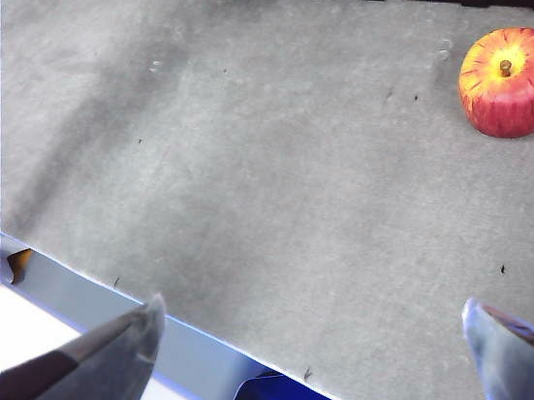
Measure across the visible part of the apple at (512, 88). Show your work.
Physical size ~ 7.5 cm
Edge pixels: (512, 27), (512, 138)
Apparent size = 138 - 27 = 111 px
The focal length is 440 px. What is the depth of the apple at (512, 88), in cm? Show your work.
Distance from the camera = focal length * physical size / apparent size = 440 * 7.5 / 111 = 29.7 cm
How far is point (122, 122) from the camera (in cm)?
50.3
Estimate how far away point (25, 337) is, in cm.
45.9
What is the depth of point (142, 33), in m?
0.549
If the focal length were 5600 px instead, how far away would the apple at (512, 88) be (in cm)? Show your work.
Distance from the camera = focal length * physical size / apparent size = 5600 * 7.5 / 111 = 378.4 cm
